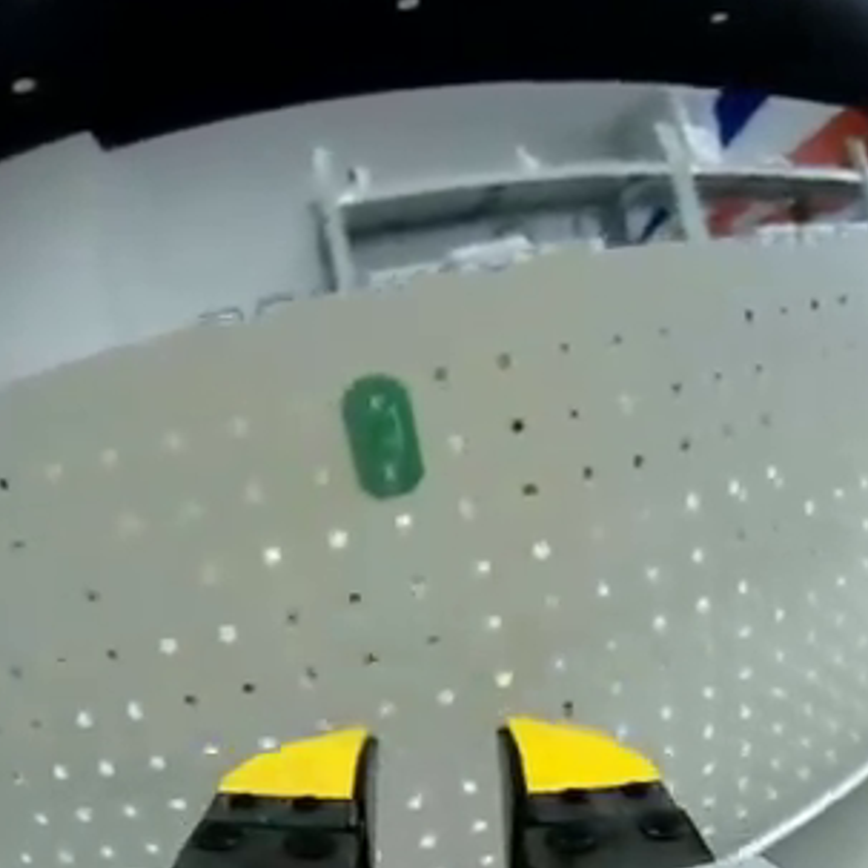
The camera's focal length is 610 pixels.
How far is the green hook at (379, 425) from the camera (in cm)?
22.8
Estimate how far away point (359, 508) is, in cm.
22.8
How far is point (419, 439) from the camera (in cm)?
23.1
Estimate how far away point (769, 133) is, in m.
3.138
